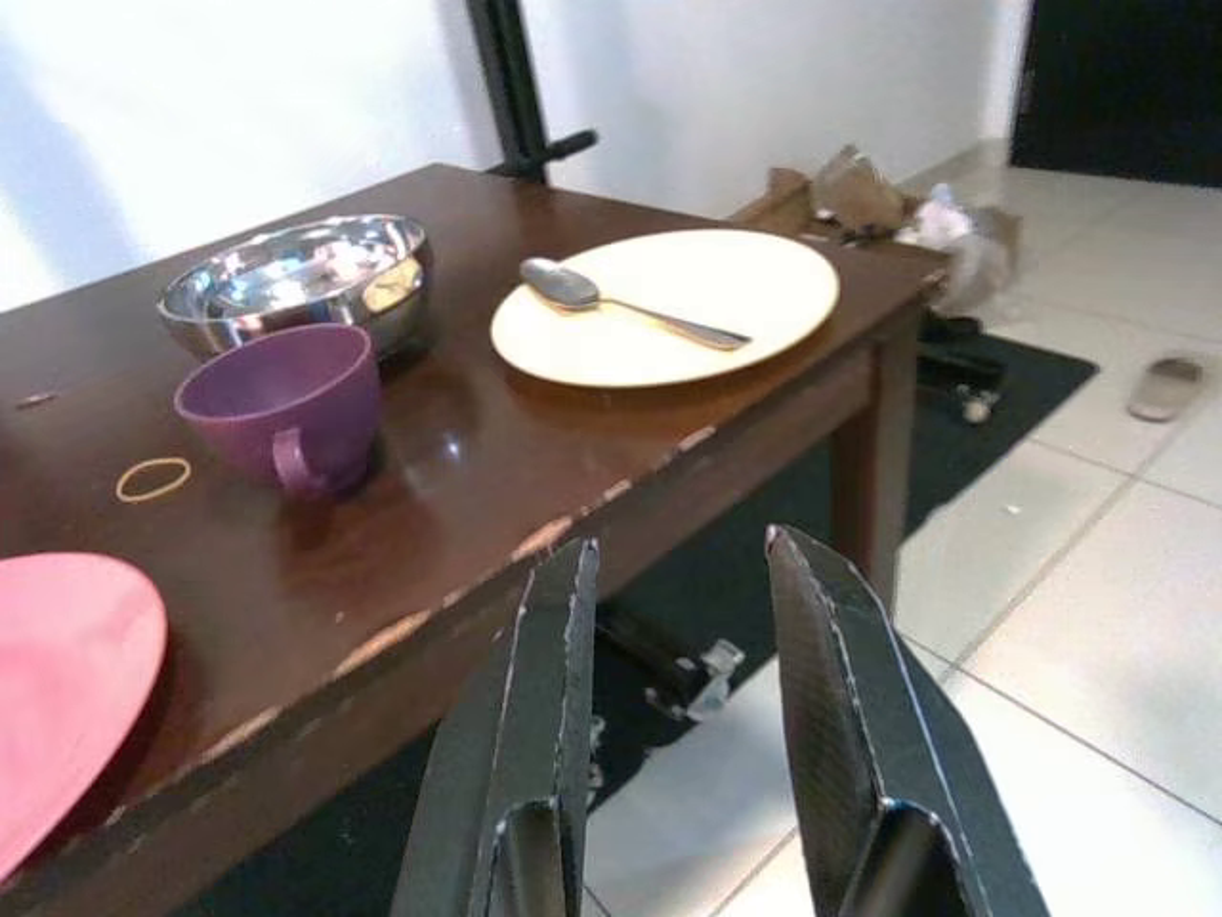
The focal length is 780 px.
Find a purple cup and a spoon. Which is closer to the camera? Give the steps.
Purple cup: pixel (294, 440), depth ~ 35.0 cm
Spoon: pixel (569, 291), depth ~ 50.1 cm
Depths: 35.0 < 50.1
Answer: purple cup
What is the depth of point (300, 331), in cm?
41.8
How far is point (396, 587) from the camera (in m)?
0.324
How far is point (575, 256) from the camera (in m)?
0.571
